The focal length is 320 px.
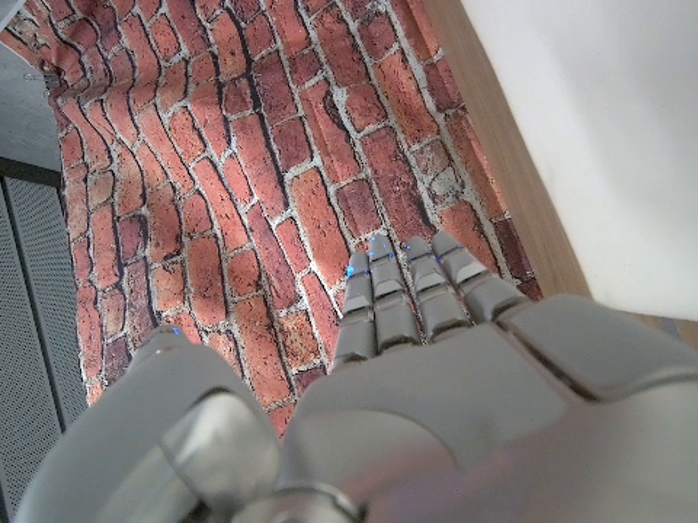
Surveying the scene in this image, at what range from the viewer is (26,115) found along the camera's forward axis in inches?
46.54

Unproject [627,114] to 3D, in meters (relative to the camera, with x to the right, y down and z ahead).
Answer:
(0.158, -0.077, 0.188)

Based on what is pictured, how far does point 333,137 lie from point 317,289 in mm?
249

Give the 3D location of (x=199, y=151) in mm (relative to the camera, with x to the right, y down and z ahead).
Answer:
(-306, -206, 664)

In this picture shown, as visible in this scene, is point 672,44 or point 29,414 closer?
point 672,44

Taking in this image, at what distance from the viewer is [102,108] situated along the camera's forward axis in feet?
2.466

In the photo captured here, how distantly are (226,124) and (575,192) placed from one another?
586mm

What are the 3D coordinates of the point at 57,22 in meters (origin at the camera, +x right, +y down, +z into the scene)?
(-0.742, -0.558, 0.827)

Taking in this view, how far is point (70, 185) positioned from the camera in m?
0.793

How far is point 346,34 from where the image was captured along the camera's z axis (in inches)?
25.26

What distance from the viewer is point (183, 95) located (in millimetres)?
674

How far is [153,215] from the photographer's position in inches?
27.52

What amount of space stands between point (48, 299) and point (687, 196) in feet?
5.723

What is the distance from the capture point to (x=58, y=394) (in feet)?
3.846

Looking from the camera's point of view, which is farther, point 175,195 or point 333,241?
point 175,195

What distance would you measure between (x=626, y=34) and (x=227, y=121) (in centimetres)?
60.9

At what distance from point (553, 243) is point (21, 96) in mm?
1631

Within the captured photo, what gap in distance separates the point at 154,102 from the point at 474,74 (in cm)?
64.0

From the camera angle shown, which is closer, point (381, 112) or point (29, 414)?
point (381, 112)

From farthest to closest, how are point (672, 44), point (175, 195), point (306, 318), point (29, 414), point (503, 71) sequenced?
point (29, 414), point (175, 195), point (306, 318), point (503, 71), point (672, 44)

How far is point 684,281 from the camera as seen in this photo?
19.2cm

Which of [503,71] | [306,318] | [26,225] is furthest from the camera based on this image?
[26,225]

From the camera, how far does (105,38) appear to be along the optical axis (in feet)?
2.750
